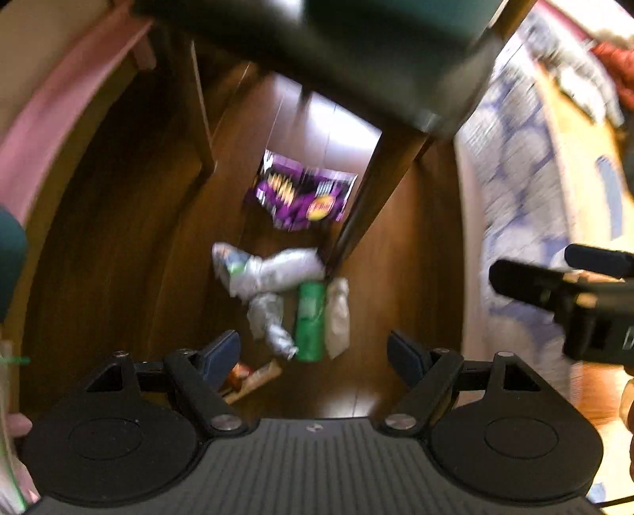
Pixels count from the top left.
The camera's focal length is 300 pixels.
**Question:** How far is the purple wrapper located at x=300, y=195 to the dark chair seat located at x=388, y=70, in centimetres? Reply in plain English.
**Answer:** Taking depth into account, the purple wrapper located at x=300, y=195 and the dark chair seat located at x=388, y=70 are 43.6 centimetres apart.

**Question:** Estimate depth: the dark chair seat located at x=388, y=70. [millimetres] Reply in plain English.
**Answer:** From where the picture was taken, the dark chair seat located at x=388, y=70 is about 170 millimetres away.

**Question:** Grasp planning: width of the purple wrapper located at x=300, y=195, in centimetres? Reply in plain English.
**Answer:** The purple wrapper located at x=300, y=195 is roughly 18.5 centimetres across.

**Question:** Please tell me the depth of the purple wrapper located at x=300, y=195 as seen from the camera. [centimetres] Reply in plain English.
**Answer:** The distance from the camera to the purple wrapper located at x=300, y=195 is 59.9 centimetres.

